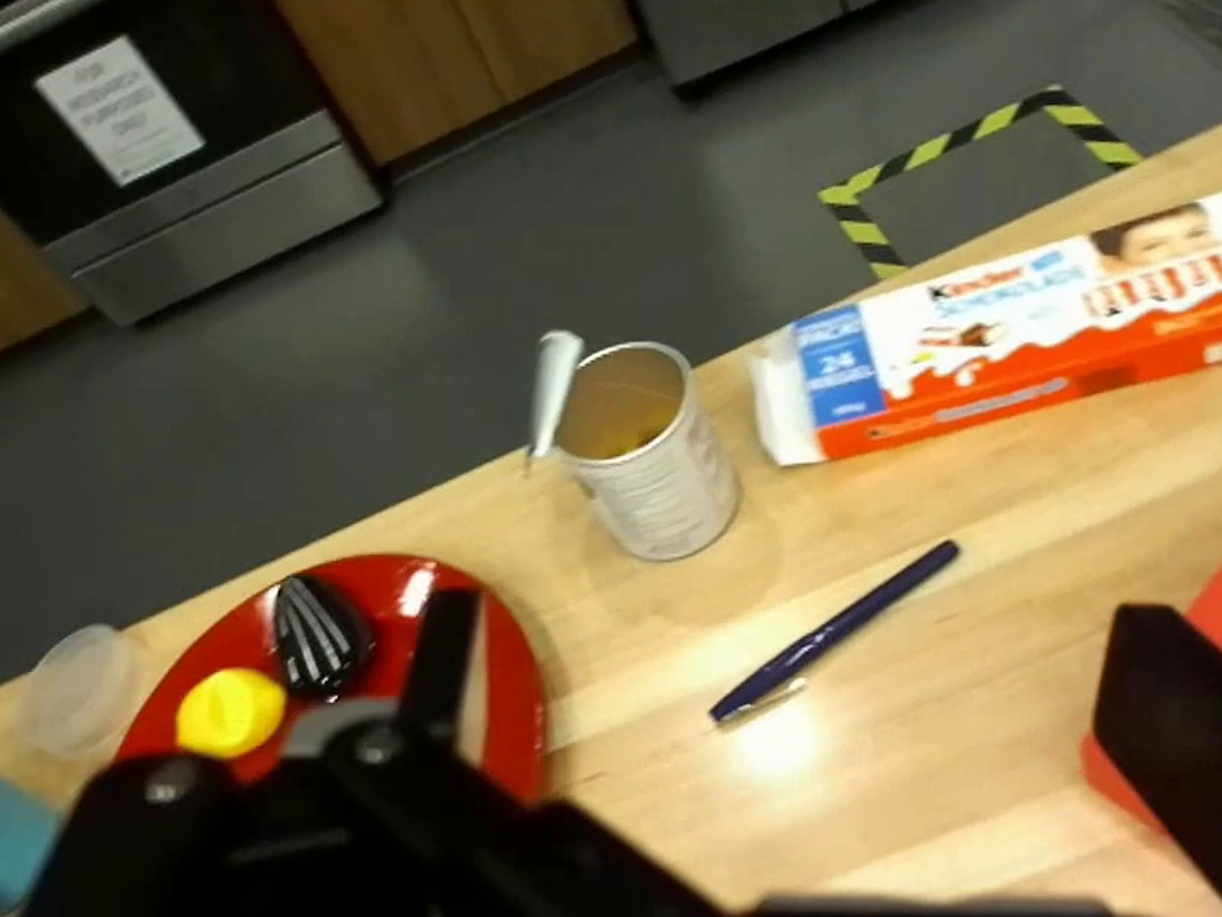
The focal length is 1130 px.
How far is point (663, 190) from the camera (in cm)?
262.7
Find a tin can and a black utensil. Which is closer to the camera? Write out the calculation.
Tin can: pixel (668, 483), depth ~ 54.9 cm
Black utensil: pixel (322, 637), depth ~ 62.0 cm
Comparison: 54.9 < 62.0
Answer: tin can
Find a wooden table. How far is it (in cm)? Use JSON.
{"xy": [1022, 527], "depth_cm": 54.3}
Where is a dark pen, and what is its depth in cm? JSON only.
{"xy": [835, 632], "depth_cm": 53.9}
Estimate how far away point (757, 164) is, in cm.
254.2
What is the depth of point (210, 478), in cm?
261.5
